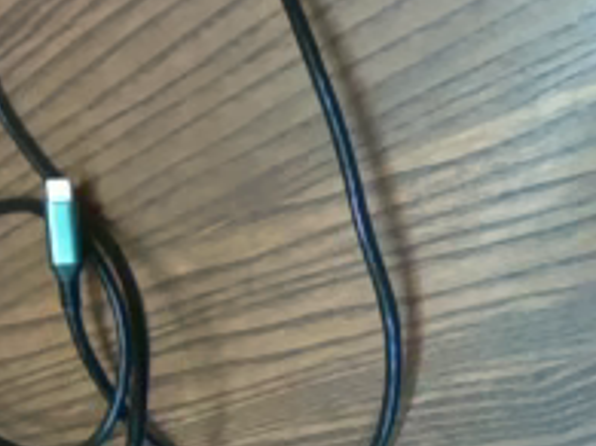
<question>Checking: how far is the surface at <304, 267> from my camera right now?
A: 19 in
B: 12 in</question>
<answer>B: 12 in</answer>
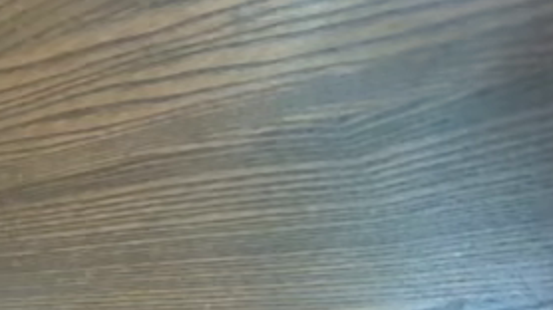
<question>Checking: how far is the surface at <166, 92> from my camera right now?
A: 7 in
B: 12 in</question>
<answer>B: 12 in</answer>
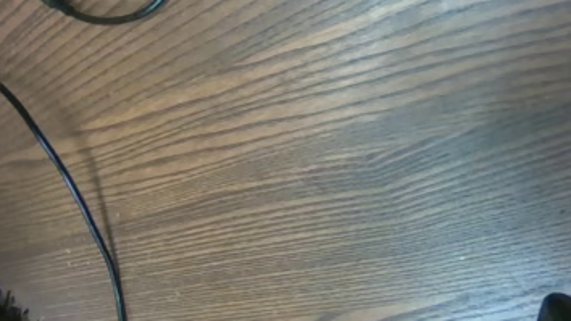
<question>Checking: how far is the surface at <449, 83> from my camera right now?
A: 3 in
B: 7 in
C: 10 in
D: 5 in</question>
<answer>C: 10 in</answer>
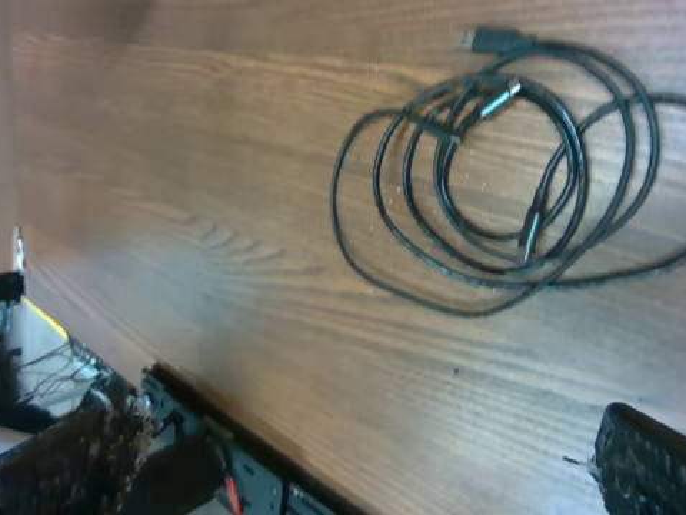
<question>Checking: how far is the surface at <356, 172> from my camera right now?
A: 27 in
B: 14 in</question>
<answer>B: 14 in</answer>
